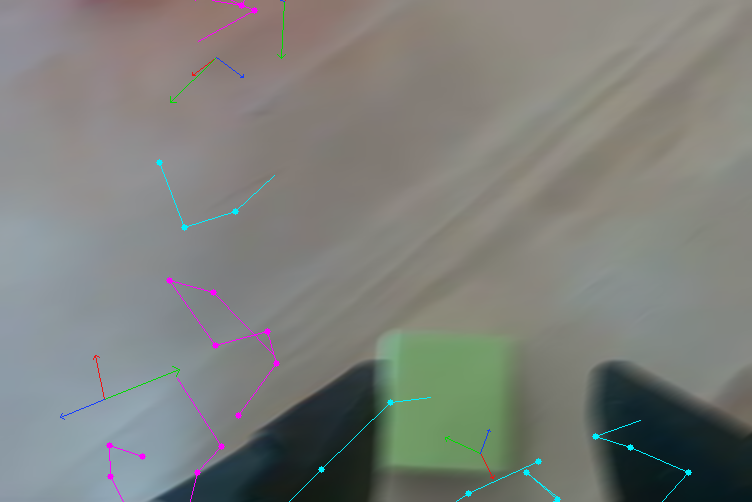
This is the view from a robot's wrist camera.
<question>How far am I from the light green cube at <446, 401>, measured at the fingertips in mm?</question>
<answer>40 mm</answer>
